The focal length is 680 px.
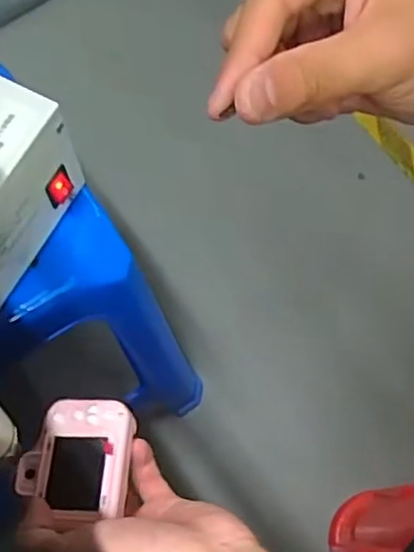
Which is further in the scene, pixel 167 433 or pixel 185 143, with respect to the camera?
pixel 185 143

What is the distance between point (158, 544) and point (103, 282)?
311mm

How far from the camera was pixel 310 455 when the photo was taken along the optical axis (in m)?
0.967

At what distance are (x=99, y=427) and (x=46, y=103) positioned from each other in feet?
0.820

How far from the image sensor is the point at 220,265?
112.0 cm

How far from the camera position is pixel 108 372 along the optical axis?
3.148 feet

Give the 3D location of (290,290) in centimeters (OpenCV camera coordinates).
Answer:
(13.6, 2.6, 111.5)

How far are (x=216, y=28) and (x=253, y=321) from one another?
0.509 m

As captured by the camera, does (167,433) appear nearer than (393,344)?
Yes

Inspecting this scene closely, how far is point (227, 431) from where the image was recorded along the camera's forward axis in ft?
3.204

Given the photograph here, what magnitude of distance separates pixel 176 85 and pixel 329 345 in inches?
19.95

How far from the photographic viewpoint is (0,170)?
47.8cm

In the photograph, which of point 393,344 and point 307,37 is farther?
point 393,344

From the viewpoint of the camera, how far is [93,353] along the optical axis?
95.0 centimetres

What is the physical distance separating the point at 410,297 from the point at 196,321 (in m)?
0.354

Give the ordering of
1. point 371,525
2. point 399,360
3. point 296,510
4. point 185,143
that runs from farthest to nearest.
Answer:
point 185,143 > point 399,360 > point 296,510 > point 371,525

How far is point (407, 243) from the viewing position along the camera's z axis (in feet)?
3.761

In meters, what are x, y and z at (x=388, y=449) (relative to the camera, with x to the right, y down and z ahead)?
(0.269, 0.257, 0.980)

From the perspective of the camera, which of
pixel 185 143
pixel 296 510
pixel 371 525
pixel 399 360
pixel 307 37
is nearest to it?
pixel 307 37

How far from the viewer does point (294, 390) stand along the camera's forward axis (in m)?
1.038

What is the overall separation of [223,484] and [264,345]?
0.799ft

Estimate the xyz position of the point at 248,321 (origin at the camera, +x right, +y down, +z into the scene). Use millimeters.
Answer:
(67, 76, 1094)

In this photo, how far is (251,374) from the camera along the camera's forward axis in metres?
1.046
